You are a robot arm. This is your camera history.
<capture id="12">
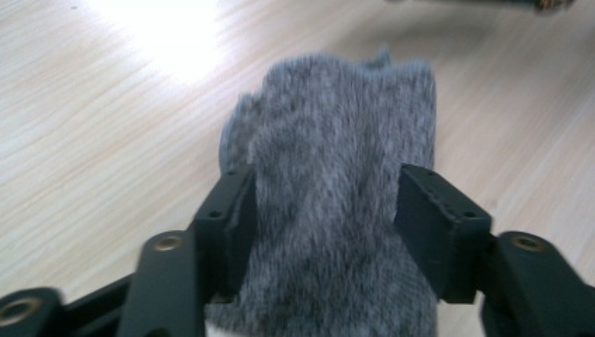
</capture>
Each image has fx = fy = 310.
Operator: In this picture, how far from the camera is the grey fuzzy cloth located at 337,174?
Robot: 12.8 cm
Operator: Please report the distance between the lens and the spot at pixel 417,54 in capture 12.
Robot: 20.8 cm
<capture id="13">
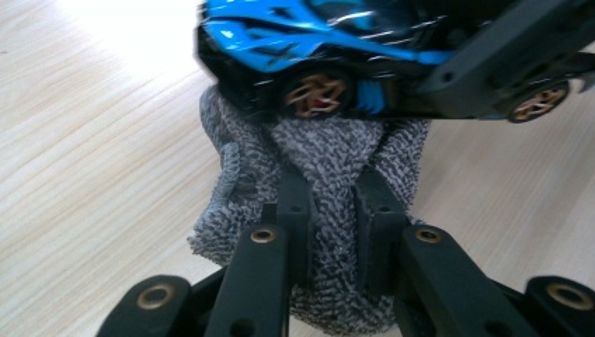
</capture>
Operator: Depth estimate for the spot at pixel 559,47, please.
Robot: 7.2 cm
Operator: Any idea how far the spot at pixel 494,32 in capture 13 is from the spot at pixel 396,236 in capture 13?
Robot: 5.8 cm
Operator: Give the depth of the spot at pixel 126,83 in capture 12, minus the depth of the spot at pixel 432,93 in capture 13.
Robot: 11.4 cm
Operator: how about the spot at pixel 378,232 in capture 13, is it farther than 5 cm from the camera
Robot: yes
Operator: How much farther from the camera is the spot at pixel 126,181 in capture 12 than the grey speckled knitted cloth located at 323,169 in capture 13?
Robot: 7.8 cm
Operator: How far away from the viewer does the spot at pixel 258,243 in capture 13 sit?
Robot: 6.7 cm
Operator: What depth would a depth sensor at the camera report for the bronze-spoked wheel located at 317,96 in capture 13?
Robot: 9.3 cm
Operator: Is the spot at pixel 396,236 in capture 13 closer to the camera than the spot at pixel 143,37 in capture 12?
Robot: yes
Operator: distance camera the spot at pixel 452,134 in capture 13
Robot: 18.8 cm
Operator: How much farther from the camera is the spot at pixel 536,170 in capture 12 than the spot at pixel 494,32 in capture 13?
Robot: 8.9 cm
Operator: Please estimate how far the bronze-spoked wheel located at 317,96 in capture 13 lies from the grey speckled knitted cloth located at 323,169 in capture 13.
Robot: 2.2 cm
